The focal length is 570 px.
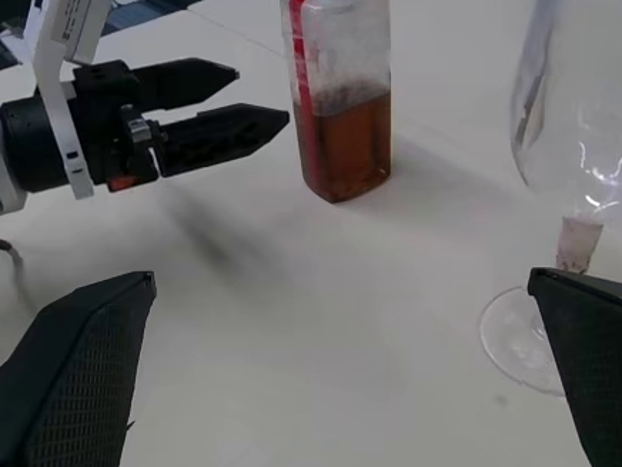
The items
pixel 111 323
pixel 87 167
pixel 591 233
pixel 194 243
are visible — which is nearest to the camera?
pixel 111 323

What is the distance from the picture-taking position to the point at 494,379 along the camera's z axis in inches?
10.28

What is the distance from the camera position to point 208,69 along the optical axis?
326 millimetres

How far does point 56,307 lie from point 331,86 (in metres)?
0.260

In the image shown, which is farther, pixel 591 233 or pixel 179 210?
pixel 179 210

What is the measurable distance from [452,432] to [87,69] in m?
0.249

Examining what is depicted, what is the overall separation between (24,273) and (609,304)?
35.5cm

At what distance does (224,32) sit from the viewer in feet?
2.054

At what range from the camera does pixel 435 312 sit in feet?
0.964

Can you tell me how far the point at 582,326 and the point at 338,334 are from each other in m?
0.207

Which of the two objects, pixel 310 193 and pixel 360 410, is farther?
pixel 310 193

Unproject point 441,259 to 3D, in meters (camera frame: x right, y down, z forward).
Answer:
(0.074, 0.015, 0.323)

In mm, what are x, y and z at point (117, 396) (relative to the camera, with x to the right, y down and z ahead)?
(-28, 24, 81)

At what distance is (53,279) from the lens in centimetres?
34.7

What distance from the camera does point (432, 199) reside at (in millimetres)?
366

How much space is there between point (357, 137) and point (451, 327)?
0.128 metres

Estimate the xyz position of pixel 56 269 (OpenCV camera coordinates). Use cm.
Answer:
(-16.4, 2.3, 35.3)

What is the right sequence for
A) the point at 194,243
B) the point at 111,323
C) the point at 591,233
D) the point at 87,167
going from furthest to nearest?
the point at 194,243 → the point at 87,167 → the point at 591,233 → the point at 111,323

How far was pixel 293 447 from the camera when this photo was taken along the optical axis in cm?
24.5

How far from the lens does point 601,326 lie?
83 mm

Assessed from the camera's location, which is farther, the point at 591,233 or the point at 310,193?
the point at 310,193

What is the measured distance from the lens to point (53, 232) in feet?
1.249

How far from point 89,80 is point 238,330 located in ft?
0.491
